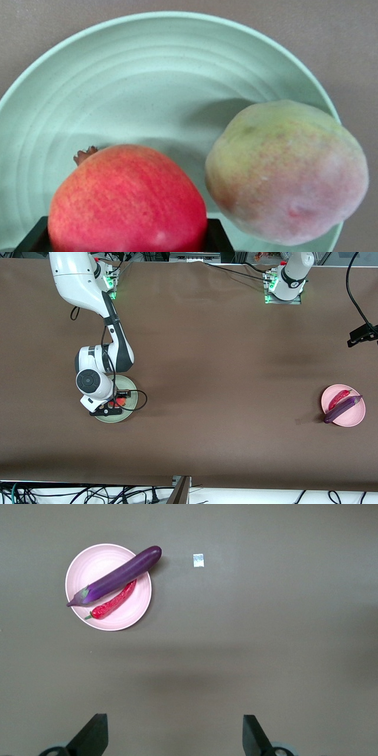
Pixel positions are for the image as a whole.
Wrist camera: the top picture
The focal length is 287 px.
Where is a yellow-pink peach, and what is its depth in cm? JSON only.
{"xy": [287, 170], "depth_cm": 13.2}
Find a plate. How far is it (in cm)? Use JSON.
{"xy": [136, 70], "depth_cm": 17.2}
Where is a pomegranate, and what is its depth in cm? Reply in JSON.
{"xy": [129, 214], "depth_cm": 12.0}
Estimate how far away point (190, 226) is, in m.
0.13
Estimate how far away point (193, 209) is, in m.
0.14
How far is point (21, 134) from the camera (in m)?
0.17
